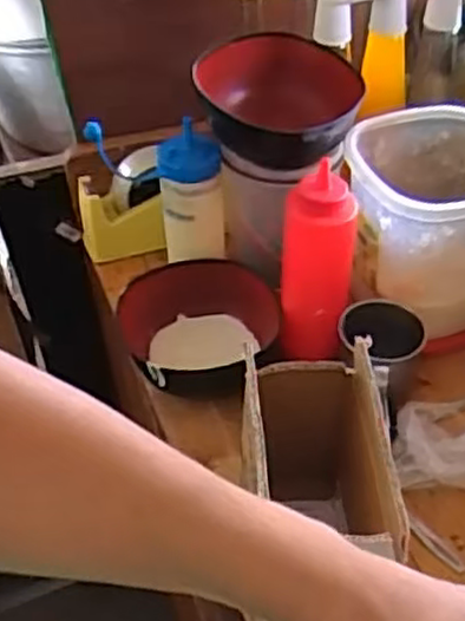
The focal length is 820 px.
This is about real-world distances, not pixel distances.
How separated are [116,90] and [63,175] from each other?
0.12m

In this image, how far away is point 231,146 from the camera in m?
0.81

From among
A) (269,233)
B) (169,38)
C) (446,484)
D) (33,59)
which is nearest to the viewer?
(446,484)

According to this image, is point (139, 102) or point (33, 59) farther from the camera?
point (33, 59)

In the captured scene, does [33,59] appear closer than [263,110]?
No

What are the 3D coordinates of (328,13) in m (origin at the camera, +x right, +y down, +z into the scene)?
(0.099, -0.292, 0.843)

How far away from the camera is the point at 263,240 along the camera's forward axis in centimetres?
85.7

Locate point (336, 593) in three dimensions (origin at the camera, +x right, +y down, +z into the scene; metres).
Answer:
(0.043, 0.118, 0.329)

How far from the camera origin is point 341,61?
85.1 cm

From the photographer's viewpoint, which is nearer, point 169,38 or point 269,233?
point 269,233

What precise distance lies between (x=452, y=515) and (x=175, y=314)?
355mm

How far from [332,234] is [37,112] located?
0.67 metres

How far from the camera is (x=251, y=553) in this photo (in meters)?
0.33

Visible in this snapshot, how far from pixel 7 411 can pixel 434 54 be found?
0.75 m

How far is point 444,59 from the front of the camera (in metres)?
0.93

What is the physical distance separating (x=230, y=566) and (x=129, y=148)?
27.93 inches

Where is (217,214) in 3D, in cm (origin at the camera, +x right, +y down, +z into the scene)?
(-1.2, -9.6, 85.8)

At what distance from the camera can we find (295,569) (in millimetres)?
328

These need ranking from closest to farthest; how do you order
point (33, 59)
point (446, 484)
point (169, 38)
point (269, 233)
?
point (446, 484) → point (269, 233) → point (169, 38) → point (33, 59)

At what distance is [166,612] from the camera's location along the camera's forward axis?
160.0 centimetres

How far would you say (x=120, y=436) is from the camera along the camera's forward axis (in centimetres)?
33.5

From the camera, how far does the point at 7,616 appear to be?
1.62 meters

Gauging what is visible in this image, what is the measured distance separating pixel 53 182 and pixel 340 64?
37.0 cm
